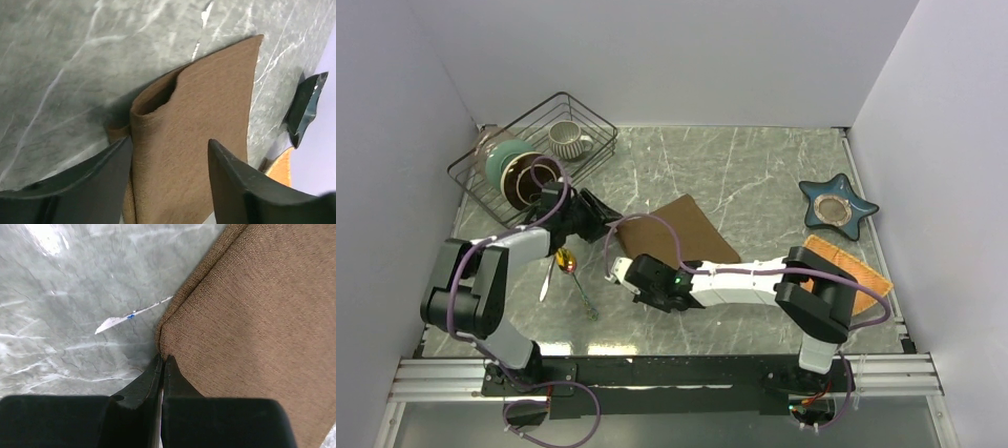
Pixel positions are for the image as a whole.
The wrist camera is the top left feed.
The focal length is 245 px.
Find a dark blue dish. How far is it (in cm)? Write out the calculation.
Location: (304, 109)
Opposite edges: (290, 139), (318, 74)
Size in the image = √((318 − 290)² + (139 − 74)²) = 71 px
Real size ≈ 17.4 cm
Distance from the camera = focal length × real size ÷ size in the image = 245 × 17.4 ÷ 71 = 60.0 cm
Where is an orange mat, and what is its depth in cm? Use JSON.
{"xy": [279, 166], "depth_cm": 58.9}
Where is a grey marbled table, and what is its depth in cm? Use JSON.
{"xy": [73, 37], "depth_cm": 14.0}
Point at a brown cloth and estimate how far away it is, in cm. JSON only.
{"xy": [201, 112], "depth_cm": 27.2}
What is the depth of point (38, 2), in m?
0.120
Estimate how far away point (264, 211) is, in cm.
4.5
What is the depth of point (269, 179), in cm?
8.4
